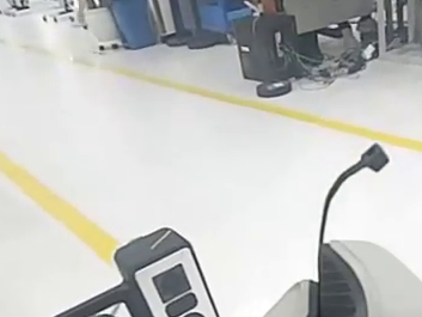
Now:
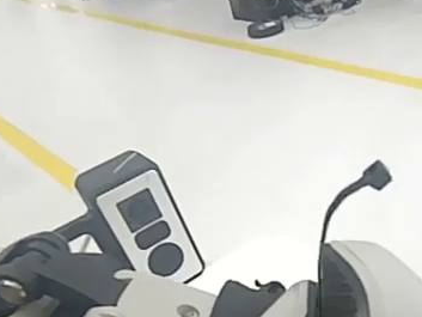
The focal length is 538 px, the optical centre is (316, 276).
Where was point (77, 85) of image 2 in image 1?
[89, 134]
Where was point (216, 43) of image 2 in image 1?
[227, 100]
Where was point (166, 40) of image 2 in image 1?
[178, 94]
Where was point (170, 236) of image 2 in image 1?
[196, 306]
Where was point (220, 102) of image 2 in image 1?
[227, 155]
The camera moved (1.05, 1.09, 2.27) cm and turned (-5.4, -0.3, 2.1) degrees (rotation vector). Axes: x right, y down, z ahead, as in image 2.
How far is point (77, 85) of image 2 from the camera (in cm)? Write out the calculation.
Match in image 1: (89, 134)
Lens distortion: small
Without the rotation = (89, 134) rotated by (5.4, 0.3, -2.1) degrees = (80, 87)
Shift in x = 80 - 77 = 3 px, too small to triangulate
Estimated depth ~ 330.6 cm
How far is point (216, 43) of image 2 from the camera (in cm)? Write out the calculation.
Match in image 1: (227, 100)
Lens distortion: small
Without the rotation = (227, 100) rotated by (5.4, 0.3, -2.1) degrees = (219, 46)
Shift in x = 219 - 216 = 3 px, too small to triangulate
Estimated depth ~ 348.1 cm
